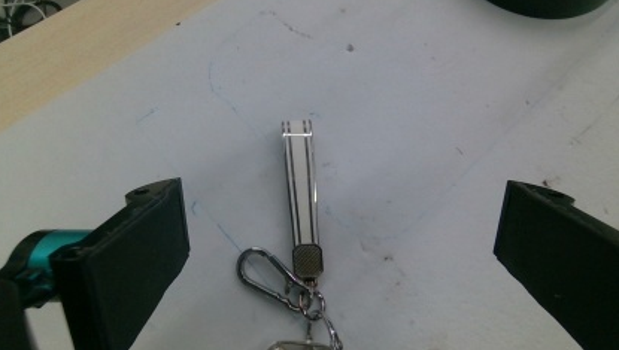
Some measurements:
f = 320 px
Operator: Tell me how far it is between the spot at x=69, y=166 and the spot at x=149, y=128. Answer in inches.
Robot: The distance is about 2 inches.
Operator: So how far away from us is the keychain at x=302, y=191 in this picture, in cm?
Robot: 19 centimetres, roughly.
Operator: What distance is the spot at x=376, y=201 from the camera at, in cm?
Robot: Around 20 centimetres.
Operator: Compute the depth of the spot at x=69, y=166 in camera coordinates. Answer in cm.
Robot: About 19 centimetres from the camera.
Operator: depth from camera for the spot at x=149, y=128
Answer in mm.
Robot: Estimated at 203 millimetres.
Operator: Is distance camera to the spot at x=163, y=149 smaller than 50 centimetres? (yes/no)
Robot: Yes
